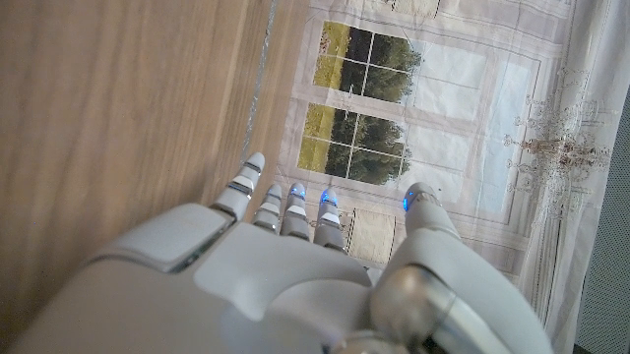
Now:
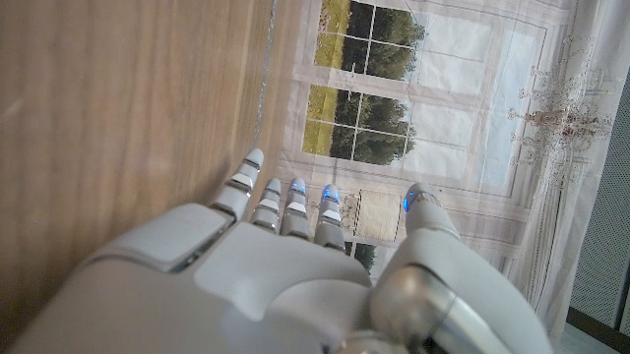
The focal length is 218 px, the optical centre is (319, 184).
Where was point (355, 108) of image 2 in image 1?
[352, 128]
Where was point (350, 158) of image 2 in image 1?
[345, 176]
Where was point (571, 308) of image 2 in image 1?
[576, 345]
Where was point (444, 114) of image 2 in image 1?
[440, 137]
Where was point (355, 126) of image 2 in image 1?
[351, 145]
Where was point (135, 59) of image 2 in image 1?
[93, 59]
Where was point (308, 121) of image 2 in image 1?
[305, 137]
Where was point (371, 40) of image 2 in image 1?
[369, 64]
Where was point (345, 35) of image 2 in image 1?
[343, 58]
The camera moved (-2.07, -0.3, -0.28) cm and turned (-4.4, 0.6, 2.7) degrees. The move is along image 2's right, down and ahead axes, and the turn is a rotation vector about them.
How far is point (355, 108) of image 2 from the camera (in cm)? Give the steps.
Match in image 1: (352, 128)
Lens distortion: small
With the camera's turn undone = (352, 128) rotated by (4.4, -0.6, -2.7) degrees = (347, 108)
Parallax in x = 347 - 355 = -8 px, too small to triangulate
Depth ≈ 53.4 cm
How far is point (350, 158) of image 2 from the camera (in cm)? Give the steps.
Match in image 1: (345, 176)
Lens distortion: small
With the camera's turn undone = (345, 176) rotated by (4.4, -0.6, -2.7) degrees = (342, 158)
Parallax in x = 342 - 350 = -8 px, too small to triangulate
Depth ≈ 54.4 cm
